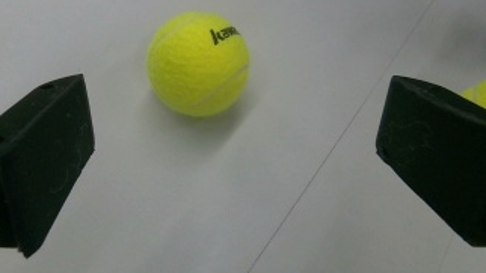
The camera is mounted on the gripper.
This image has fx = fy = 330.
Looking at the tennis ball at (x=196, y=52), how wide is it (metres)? ~0.061 meters.
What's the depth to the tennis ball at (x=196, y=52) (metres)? ~0.182 meters.
